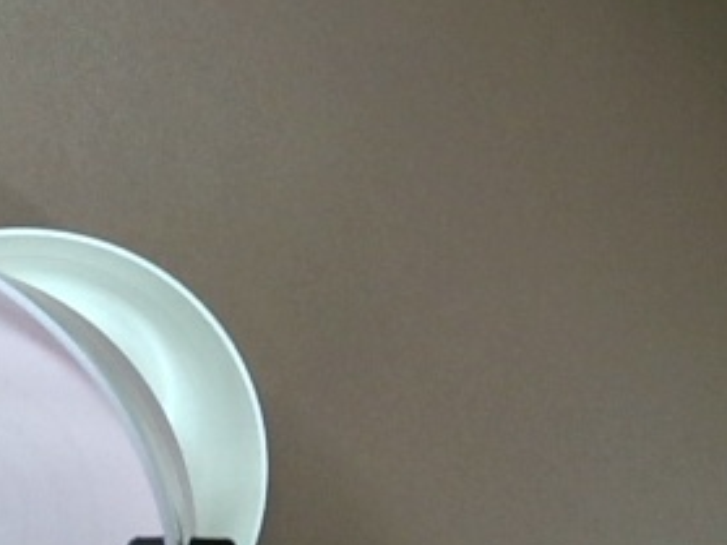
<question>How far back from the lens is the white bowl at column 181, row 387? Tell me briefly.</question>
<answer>About 10.4 inches from the camera.</answer>
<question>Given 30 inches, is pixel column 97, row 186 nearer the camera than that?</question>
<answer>Yep</answer>
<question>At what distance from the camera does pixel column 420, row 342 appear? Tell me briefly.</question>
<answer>12.2 inches, roughly.</answer>
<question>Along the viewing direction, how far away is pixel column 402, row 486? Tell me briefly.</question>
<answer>Looks like 12.2 inches.</answer>
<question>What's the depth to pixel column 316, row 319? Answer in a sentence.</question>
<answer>That's 11.8 inches.</answer>
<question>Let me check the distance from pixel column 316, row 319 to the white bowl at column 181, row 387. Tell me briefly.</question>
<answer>Roughly 2.0 inches.</answer>
